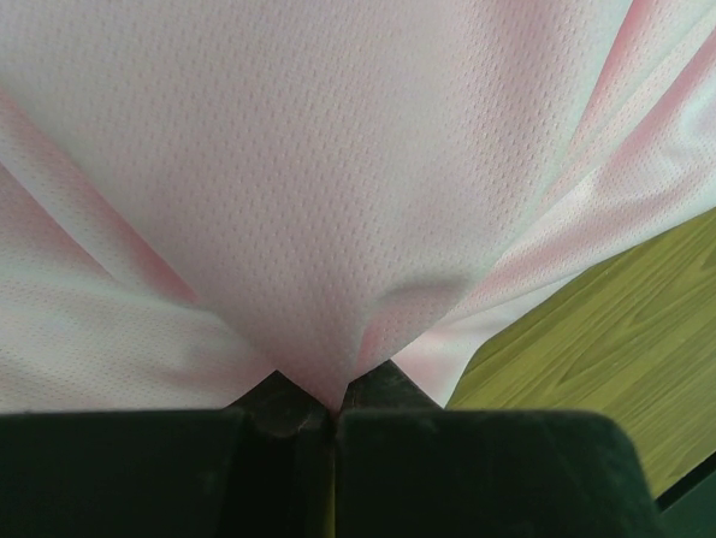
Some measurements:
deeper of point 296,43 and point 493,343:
Point 493,343
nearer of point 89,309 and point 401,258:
Point 401,258
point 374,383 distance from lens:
0.089 metres
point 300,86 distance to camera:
0.103 metres
